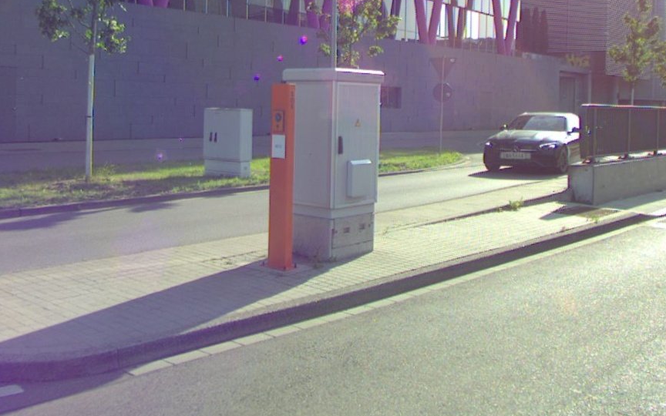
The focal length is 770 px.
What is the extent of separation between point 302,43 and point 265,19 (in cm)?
202

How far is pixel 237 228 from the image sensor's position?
9.62 m

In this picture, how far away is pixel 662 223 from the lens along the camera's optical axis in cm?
1195

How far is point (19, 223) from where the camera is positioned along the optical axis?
946 cm

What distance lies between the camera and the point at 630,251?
927cm

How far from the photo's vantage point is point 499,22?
53264 millimetres

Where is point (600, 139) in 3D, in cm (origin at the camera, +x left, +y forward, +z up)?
(-470, 1469, 123)

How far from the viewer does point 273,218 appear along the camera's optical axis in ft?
22.9

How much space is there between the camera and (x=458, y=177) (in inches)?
684

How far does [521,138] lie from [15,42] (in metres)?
15.4

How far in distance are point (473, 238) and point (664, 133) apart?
1088 centimetres

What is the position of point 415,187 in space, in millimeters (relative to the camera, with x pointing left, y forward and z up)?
(-1487, 14956, 394)

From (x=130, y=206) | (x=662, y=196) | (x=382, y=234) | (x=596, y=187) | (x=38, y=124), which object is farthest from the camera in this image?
(x=38, y=124)

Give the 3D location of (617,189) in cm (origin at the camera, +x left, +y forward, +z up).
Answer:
(-496, 1481, 38)

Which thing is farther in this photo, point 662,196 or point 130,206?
point 662,196

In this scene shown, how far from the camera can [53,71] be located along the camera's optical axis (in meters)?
24.3

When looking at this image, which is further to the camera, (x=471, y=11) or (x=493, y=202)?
(x=471, y=11)

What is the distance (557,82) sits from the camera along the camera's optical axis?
61368 mm

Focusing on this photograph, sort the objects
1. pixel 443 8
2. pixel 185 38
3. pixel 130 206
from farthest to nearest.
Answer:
1. pixel 443 8
2. pixel 185 38
3. pixel 130 206

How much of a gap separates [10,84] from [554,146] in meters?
16.0

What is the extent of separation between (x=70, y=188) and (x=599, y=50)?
65.7 m

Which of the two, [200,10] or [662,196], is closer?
[662,196]

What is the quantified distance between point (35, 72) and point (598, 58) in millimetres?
58066
